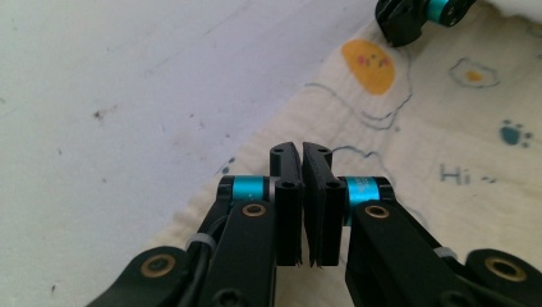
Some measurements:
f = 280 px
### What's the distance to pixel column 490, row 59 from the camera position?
18.8 centimeters.

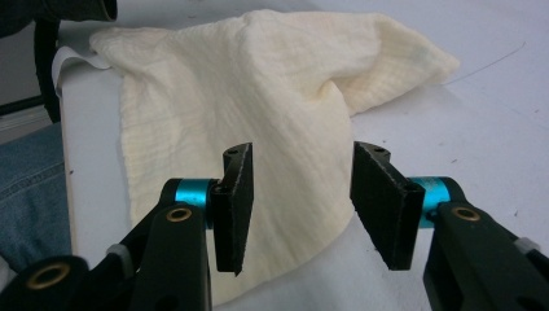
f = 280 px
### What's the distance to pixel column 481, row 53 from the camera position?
25.3 centimeters.

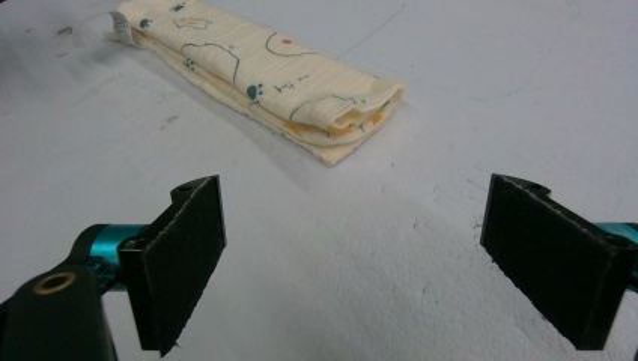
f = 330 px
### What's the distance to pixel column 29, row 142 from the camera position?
24.6 centimeters.

